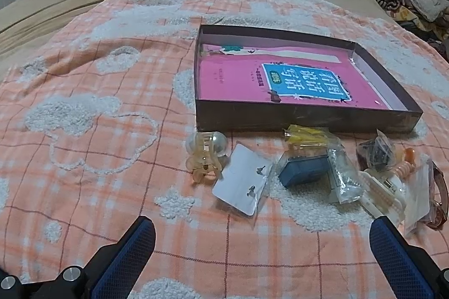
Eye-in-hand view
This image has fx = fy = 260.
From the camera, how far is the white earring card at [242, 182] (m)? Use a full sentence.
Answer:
Relative to the camera, the white earring card at [242, 182] sits at a depth of 0.228 m.
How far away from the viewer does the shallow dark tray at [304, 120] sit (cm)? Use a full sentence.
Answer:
From where the picture was taken, the shallow dark tray at [304, 120] is about 28.3 cm away.
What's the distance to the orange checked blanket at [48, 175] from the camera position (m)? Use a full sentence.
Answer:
The z-distance from the camera to the orange checked blanket at [48, 175] is 0.201 m.
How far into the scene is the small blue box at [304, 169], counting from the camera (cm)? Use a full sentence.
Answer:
The small blue box at [304, 169] has a depth from the camera of 23.5 cm.
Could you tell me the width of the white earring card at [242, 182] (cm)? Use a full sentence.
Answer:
The width of the white earring card at [242, 182] is 4.1 cm.
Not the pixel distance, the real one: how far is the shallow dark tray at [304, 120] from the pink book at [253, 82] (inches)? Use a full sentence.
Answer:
distance from the shallow dark tray at [304, 120] to the pink book at [253, 82] is roughly 4.2 in
